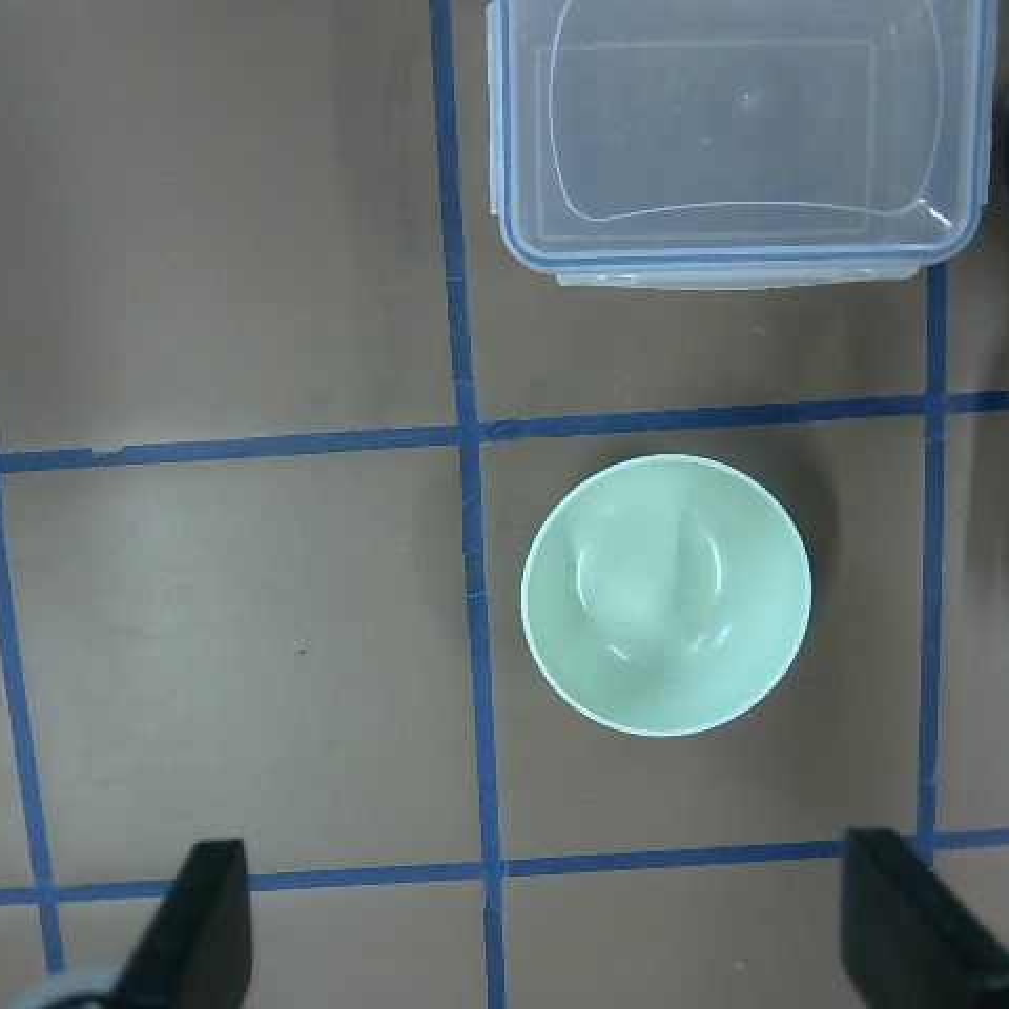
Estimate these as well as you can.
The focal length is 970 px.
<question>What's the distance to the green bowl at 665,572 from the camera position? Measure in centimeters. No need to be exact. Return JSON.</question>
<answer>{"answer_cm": 50}</answer>
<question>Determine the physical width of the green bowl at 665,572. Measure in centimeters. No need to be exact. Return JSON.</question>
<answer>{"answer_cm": 13}</answer>
